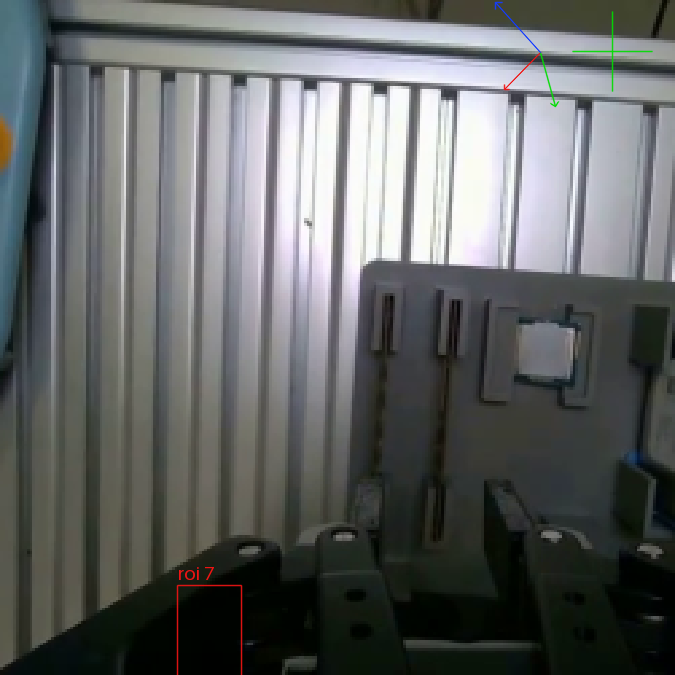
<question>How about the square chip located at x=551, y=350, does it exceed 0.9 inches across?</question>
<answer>Yes.</answer>
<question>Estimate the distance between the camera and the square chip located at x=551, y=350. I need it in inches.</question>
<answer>Depth: 12.4 inches.</answer>
